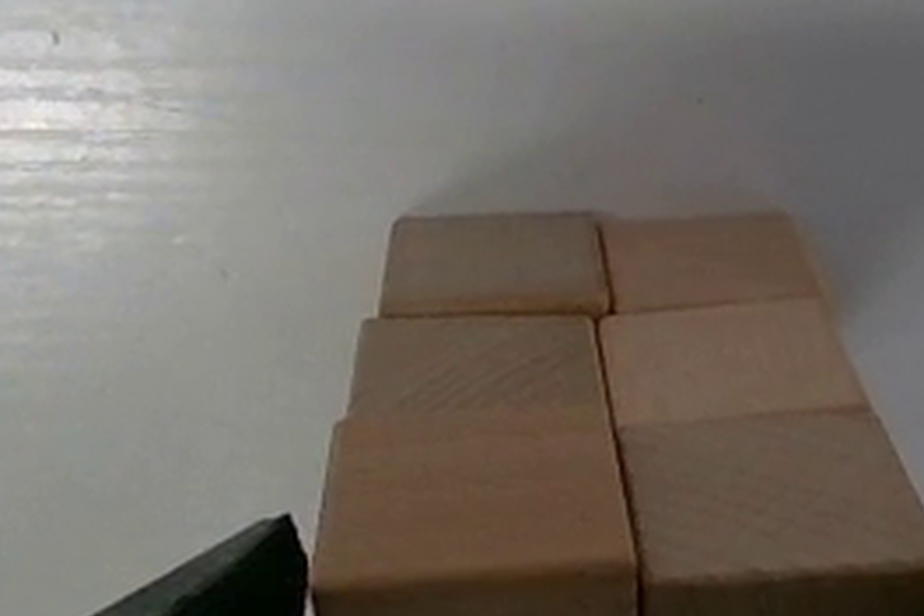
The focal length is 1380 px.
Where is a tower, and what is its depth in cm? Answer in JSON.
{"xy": [733, 372], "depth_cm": 16.2}
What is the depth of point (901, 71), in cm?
19.9
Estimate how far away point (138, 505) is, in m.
0.219
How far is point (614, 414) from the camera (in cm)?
15.4
